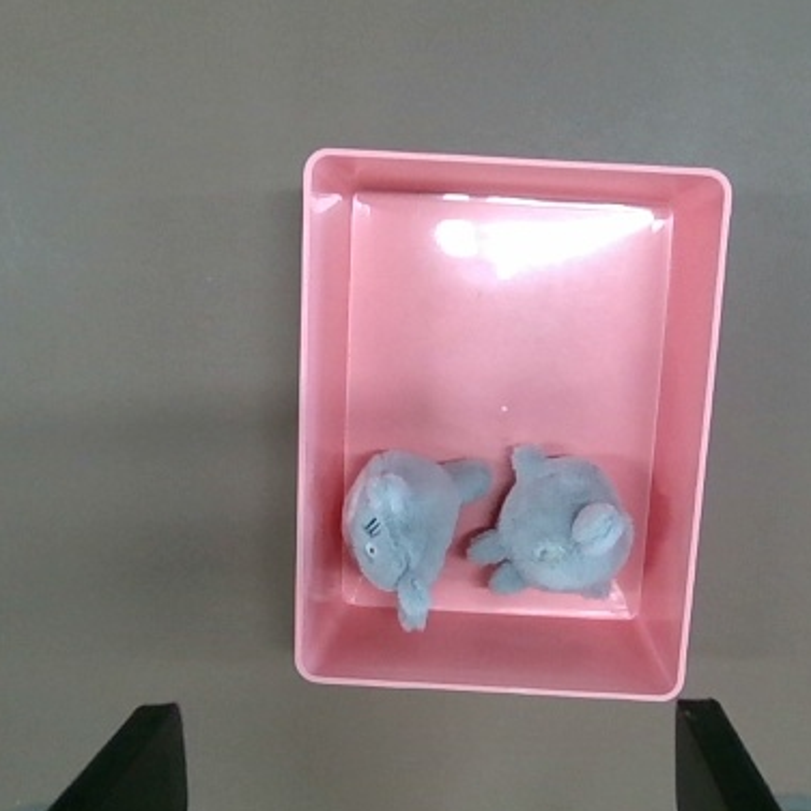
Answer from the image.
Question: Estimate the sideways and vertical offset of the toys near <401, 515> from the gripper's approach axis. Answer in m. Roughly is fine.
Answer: 0.04 m left, 0.05 m down

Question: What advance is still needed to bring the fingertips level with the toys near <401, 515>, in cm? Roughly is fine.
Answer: About 36 cm

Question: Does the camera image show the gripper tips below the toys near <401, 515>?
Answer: Yes

